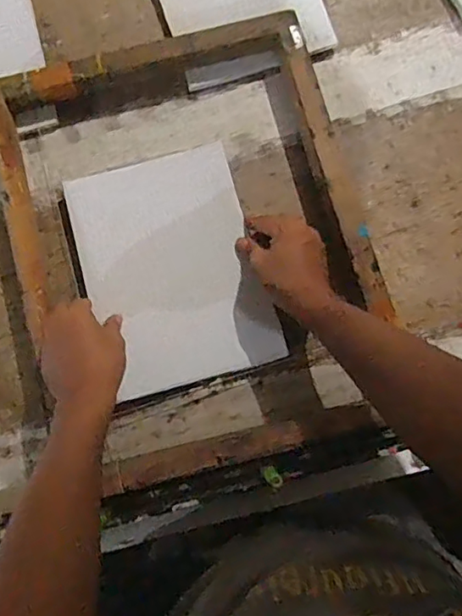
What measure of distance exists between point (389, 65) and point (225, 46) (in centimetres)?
21.5

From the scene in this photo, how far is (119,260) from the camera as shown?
2.061 feet

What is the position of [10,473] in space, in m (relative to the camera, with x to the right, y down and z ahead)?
(-0.254, 0.189, 0.610)

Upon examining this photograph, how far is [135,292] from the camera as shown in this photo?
24.86 inches

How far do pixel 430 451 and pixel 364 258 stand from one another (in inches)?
9.08

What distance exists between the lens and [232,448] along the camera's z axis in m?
0.599

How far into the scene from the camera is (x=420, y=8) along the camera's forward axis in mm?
716

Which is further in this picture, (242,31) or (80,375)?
(242,31)

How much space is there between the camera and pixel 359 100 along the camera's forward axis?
2.298ft

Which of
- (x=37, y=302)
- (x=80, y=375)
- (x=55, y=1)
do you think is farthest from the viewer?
(x=55, y=1)

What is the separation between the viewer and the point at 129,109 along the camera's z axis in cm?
67.6

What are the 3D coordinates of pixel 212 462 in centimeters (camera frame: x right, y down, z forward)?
(-2.3, 16.4, 59.7)

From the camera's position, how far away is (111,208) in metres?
0.623

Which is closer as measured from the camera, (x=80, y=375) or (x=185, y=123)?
(x=80, y=375)

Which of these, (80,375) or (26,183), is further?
(26,183)

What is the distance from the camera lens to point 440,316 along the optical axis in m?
0.670

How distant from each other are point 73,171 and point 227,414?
1.170 ft

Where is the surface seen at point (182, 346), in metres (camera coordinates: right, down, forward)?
(-0.059, 0.045, 0.639)

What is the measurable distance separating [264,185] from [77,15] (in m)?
0.344

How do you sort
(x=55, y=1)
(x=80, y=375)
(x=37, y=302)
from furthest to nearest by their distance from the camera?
(x=55, y=1) → (x=37, y=302) → (x=80, y=375)

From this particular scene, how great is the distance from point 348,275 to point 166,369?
23.6 centimetres

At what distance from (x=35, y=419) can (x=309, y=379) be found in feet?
1.062

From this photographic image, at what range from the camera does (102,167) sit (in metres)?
0.669
